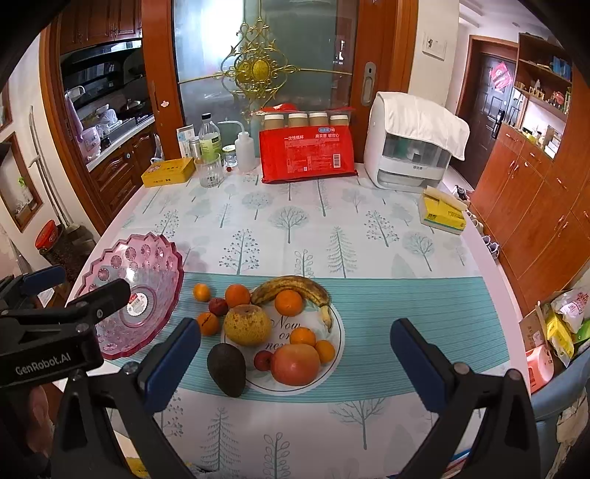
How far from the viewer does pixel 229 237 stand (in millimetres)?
498

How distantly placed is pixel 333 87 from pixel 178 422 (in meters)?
0.948

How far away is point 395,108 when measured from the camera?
17.55 inches

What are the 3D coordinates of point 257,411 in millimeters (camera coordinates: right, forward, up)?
(-56, 270, -233)

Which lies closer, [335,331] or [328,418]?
[328,418]

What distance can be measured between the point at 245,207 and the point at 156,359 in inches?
20.78

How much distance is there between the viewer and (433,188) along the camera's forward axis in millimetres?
517

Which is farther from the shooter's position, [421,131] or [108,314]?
[421,131]

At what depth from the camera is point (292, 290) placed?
0.377 meters

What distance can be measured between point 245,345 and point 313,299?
0.138 metres

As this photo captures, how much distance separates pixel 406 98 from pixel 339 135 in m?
0.233

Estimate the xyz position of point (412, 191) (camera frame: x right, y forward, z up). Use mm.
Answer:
(381, 645, 202)

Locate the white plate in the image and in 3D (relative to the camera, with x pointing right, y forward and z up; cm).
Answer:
(337, 343), at (7.0, 34.7, -14.8)

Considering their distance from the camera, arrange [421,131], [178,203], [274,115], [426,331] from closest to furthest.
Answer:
1. [426,331]
2. [421,131]
3. [274,115]
4. [178,203]

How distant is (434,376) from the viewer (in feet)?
0.221

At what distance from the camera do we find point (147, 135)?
1.414 metres

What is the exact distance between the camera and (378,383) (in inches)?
11.77

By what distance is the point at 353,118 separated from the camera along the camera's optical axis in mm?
646
